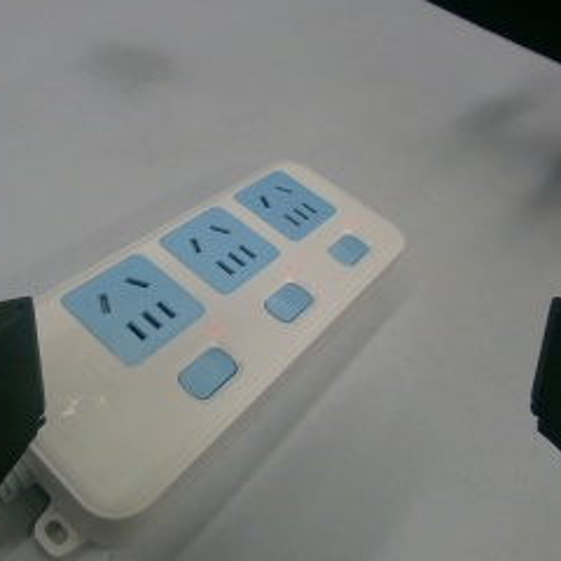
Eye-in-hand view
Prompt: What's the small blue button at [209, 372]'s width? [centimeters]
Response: 1.2 centimeters

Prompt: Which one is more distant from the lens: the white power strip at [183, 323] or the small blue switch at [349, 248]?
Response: the small blue switch

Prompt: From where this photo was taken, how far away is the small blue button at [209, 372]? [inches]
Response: 6.1 inches

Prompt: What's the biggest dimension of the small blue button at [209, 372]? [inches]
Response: 0.7 inches

